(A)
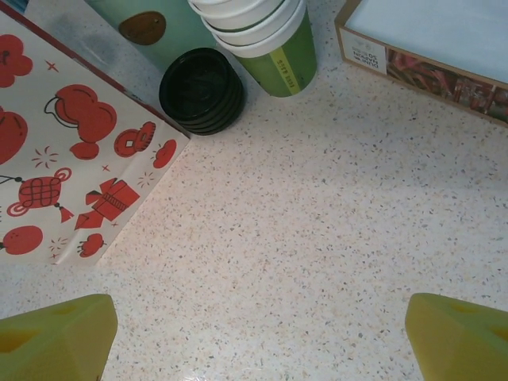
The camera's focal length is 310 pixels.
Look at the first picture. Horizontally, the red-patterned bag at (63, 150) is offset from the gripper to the left.
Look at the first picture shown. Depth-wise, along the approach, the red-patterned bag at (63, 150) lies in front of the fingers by 20.3 centimetres.
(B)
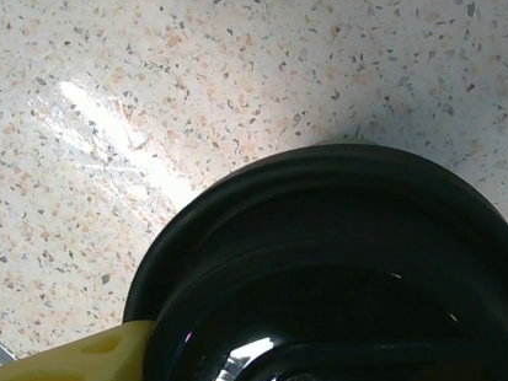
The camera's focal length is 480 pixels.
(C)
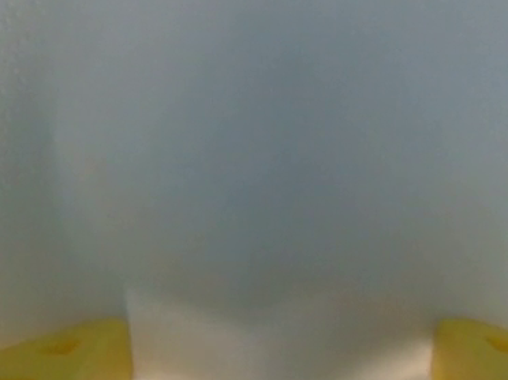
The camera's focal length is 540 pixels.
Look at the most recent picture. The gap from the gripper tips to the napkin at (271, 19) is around 5.5 centimetres.
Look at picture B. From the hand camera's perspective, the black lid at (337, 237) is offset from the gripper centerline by 3.0 centimetres up.
